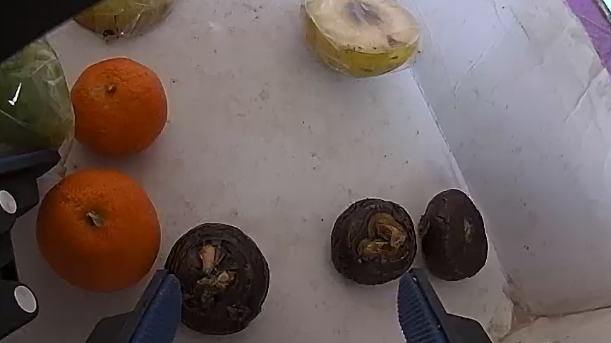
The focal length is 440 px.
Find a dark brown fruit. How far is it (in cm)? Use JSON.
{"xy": [221, 278], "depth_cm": 14.2}
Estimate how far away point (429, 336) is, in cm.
8.7
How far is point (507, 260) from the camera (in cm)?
20.0
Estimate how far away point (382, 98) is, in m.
0.226
